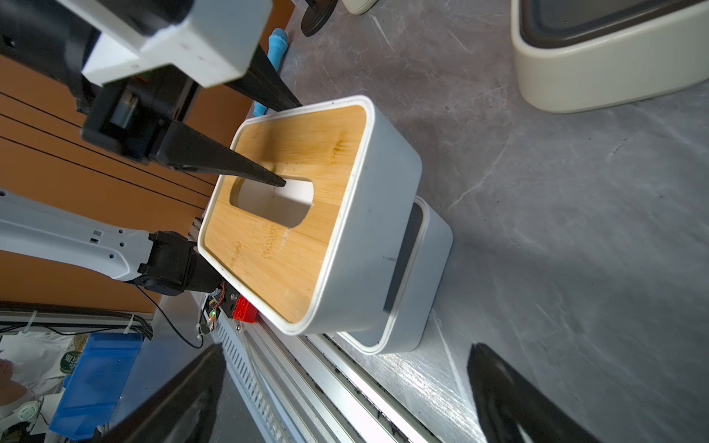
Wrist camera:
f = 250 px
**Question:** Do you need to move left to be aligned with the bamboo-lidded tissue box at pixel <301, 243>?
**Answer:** Yes

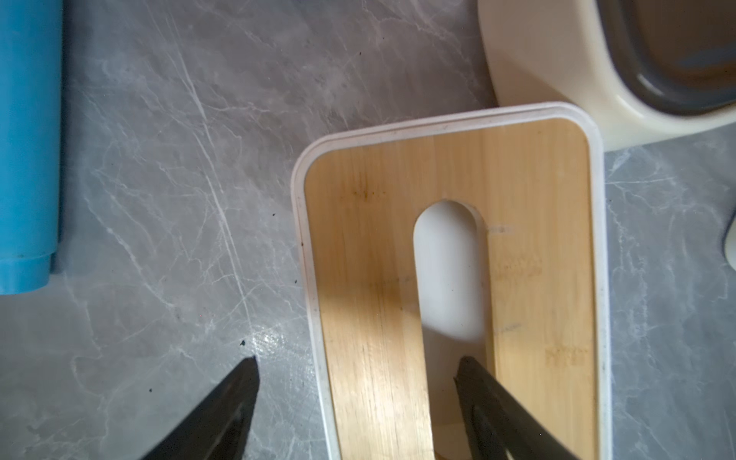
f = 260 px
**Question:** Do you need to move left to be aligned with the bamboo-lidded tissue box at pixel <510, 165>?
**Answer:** No

